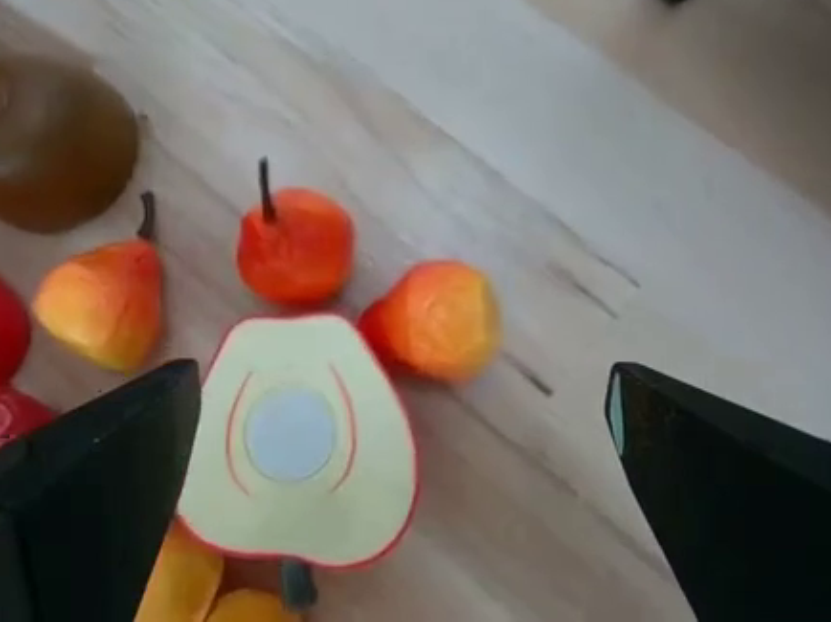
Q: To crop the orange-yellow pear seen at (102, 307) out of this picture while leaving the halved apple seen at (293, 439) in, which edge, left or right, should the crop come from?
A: left
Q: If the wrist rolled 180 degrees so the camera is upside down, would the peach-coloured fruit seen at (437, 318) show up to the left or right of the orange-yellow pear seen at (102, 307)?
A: left
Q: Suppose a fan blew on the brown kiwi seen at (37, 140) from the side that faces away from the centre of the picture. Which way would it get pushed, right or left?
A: right
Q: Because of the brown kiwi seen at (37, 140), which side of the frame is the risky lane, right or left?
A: left
